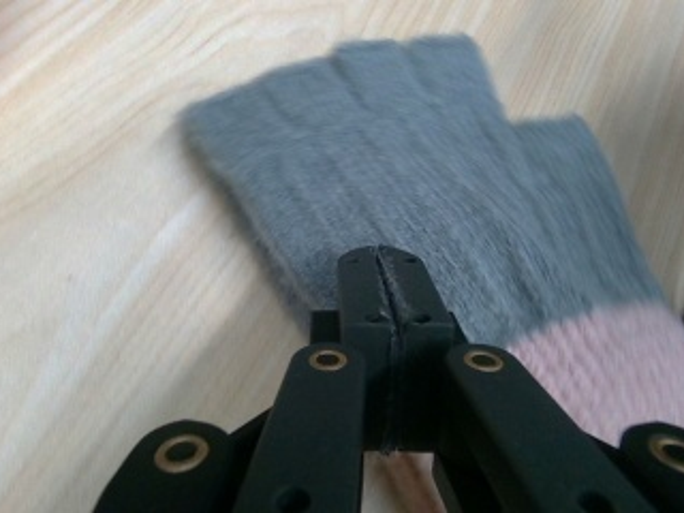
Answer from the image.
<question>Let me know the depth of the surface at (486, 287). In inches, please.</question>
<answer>5.0 inches</answer>
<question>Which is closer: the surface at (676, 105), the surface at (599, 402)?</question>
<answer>the surface at (599, 402)</answer>
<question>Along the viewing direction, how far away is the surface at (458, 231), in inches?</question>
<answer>5.2 inches</answer>
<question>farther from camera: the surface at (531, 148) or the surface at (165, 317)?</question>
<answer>the surface at (531, 148)</answer>
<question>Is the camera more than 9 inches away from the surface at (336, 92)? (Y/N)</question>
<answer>N</answer>
